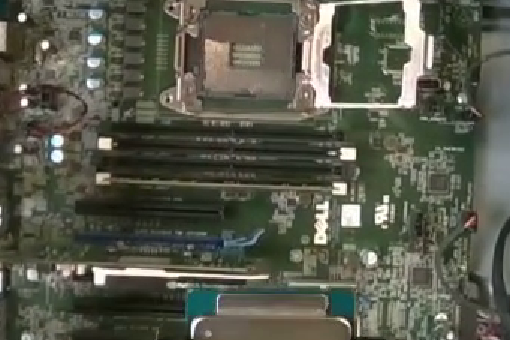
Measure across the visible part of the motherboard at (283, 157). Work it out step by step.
True size ≈ 29.0 cm
Edge pixels: (2, 149), (473, 163)
Size in pixels = √((473 − 2)² + (163 − 149)²) = 471 px
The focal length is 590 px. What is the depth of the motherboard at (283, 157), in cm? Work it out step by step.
Depth = focal length × true size ÷ size in pixels = 590 × 29.0 ÷ 471 = 36.3 cm
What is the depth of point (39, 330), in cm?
36.8
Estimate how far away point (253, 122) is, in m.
0.362
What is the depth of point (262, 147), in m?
0.360
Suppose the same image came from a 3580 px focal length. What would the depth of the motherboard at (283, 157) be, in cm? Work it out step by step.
Depth = focal length × true size ÷ size in pixels = 3580 × 29.0 ÷ 471 = 220.4 cm
